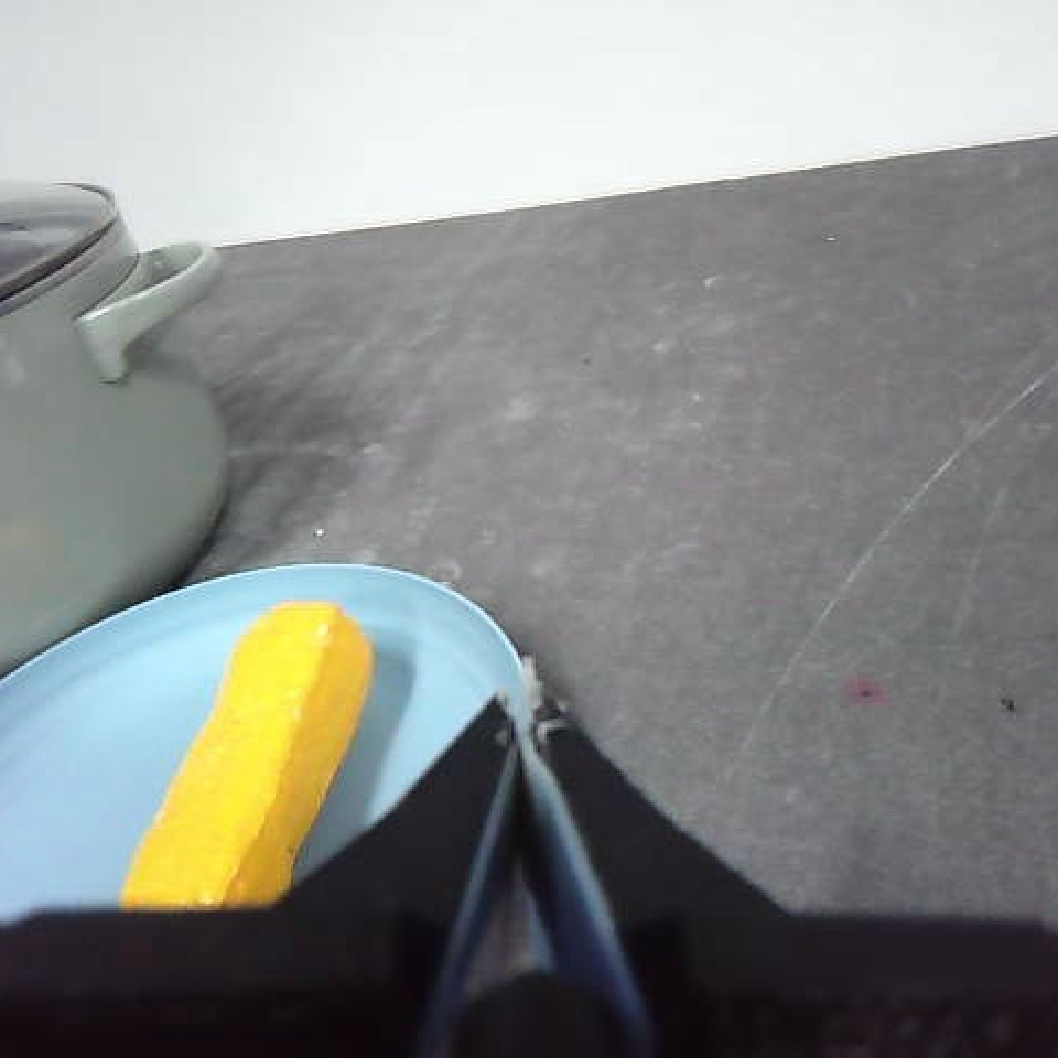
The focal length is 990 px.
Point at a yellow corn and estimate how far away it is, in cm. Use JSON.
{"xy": [247, 792], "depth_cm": 25.1}
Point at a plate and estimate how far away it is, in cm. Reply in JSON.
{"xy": [27, 803], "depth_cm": 31.0}
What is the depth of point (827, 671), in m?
0.299
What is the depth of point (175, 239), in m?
0.854
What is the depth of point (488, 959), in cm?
10.2
